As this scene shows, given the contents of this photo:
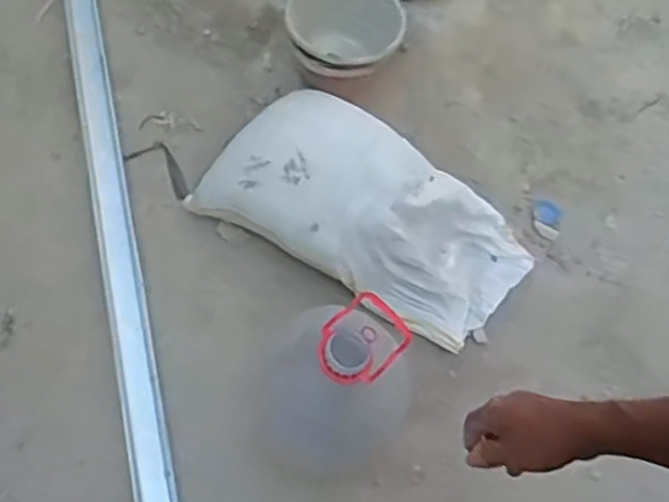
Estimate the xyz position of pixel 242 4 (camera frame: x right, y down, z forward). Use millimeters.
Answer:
(-239, -640, 1849)

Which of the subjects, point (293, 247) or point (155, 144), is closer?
point (293, 247)

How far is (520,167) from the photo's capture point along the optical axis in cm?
171.0

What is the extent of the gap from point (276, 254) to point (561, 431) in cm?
98.4

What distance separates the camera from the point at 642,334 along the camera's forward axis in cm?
161.2

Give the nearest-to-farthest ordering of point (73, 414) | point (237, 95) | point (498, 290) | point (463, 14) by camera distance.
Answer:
point (73, 414)
point (498, 290)
point (237, 95)
point (463, 14)

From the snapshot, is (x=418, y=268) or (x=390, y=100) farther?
(x=390, y=100)

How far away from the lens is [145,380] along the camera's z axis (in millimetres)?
1378

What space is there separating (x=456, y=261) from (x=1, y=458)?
0.977 meters

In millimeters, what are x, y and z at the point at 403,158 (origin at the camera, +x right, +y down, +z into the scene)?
(141, -192, 1502)

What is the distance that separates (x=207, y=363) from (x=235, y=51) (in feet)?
2.765

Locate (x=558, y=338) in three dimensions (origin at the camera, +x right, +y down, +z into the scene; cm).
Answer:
(47.2, 18.5, 157.8)

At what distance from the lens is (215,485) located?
1.363m

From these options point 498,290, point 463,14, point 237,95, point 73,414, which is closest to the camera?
point 73,414

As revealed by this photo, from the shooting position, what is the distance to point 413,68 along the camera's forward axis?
5.849ft

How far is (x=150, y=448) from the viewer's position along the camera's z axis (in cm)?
136.2

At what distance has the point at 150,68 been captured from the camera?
170.0 centimetres

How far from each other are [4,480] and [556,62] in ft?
5.175

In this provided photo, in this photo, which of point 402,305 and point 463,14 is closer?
point 402,305

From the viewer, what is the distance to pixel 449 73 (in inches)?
71.01

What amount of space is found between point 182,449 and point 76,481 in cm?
20.2

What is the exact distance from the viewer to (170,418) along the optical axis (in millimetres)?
1379

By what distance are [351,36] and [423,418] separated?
0.890 meters
